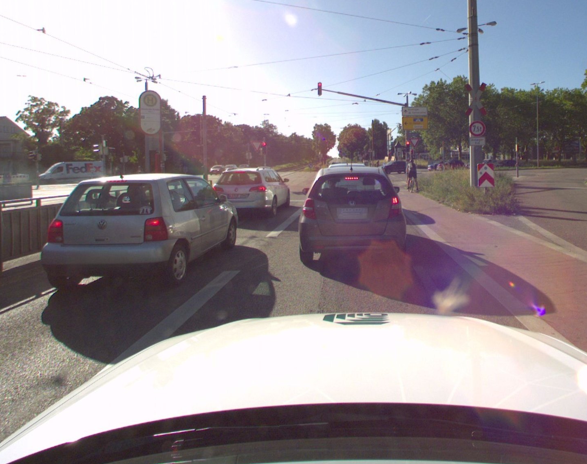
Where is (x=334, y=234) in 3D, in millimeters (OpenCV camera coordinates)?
(642, 21, 5886)

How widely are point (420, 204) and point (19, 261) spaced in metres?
11.7

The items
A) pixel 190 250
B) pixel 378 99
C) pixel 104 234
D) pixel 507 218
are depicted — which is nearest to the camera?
pixel 104 234

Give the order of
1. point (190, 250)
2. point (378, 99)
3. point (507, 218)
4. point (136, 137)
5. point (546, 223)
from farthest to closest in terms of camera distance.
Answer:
1. point (136, 137)
2. point (378, 99)
3. point (507, 218)
4. point (546, 223)
5. point (190, 250)

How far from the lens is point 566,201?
1387cm

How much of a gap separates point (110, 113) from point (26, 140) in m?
14.4

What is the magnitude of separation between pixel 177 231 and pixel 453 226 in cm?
654

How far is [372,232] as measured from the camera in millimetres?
5785

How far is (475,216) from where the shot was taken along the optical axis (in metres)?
10.8

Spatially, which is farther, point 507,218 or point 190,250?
point 507,218

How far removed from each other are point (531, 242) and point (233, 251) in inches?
219

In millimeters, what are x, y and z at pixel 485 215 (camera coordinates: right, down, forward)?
(5654, -425, 10976)

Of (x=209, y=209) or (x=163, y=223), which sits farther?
(x=209, y=209)

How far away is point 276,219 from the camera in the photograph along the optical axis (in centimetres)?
1161

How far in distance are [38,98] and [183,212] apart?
74316mm

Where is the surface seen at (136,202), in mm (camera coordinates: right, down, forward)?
(-2247, -463, 6216)

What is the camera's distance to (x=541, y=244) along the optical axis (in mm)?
6929

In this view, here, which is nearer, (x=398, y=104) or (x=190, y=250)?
(x=190, y=250)

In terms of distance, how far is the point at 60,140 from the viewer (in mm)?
62396

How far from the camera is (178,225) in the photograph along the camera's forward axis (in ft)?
18.0

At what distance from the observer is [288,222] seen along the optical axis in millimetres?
10701

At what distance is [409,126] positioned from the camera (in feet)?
92.3

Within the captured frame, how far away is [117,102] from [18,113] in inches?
537
